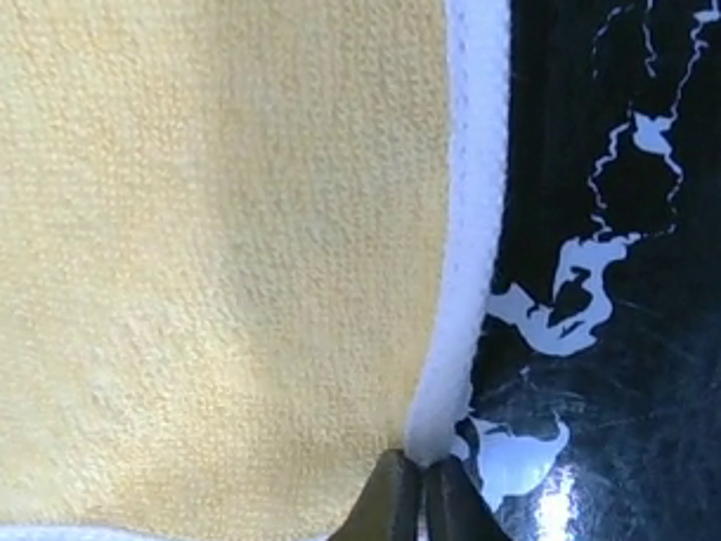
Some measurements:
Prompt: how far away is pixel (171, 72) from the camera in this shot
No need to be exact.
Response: Estimated at 13 cm.

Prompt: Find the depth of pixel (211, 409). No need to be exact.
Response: Maybe 15 cm.

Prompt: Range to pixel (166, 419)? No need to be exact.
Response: 15 cm or so.

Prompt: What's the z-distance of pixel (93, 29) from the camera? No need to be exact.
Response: Estimated at 13 cm.

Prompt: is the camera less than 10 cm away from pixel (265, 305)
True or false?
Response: False

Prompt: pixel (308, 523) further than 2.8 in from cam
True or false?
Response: True

